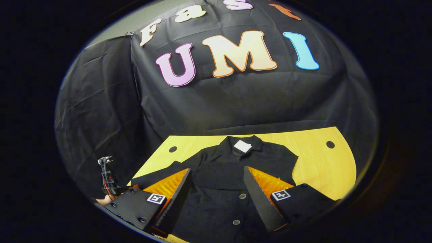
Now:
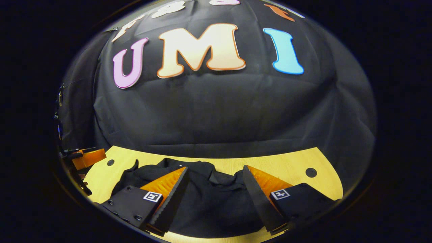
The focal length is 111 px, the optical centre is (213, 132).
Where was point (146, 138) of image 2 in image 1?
[202, 125]
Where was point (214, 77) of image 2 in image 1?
[256, 75]
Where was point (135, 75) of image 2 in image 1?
[190, 75]
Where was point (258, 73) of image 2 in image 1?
[286, 71]
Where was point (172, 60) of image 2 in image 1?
[222, 63]
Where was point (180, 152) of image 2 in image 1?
[232, 134]
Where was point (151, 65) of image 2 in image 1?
[203, 67]
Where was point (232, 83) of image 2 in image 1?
[269, 80]
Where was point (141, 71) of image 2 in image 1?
[195, 71]
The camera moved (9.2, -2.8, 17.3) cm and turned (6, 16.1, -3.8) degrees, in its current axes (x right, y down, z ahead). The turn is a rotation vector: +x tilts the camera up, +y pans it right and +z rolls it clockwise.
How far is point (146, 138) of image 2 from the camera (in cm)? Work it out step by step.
Match in image 1: (202, 125)
Lens distortion: too large to triangulate
Depth by eye ≈ 53.5 cm
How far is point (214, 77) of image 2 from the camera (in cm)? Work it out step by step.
Match in image 1: (256, 75)
Lens distortion: too large to triangulate
Depth by eye ≈ 37.3 cm
